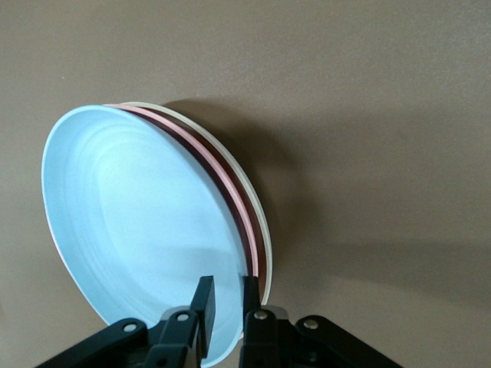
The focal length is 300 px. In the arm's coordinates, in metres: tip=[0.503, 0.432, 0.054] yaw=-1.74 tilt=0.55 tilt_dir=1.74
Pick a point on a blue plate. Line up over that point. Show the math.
Blue plate: at (142, 225)
Where the gripper would land: (268, 251)
Error right in the image ≈ -0.094 m
Error up in the image ≈ 0.010 m
Image right, in the arm's axes = (cos(yaw), sin(yaw)) = (cos(-1.74), sin(-1.74)) = (-0.168, -0.986)
Image up, in the arm's axes = (-sin(yaw), cos(yaw)) = (0.986, -0.168)
Move = error right * image right + error up * image up = -0.094 * (-0.168, -0.986) + 0.010 * (0.986, -0.168) = (0.026, 0.091) m
Goal = tip + move = (0.503, 0.432) + (0.026, 0.091) = (0.529, 0.523) m
Length of the move = sqrt(0.026^2 + 0.091^2) = 0.095 m
Already lined up (within 0.02 m)? 0.095 >= 0.02, so no
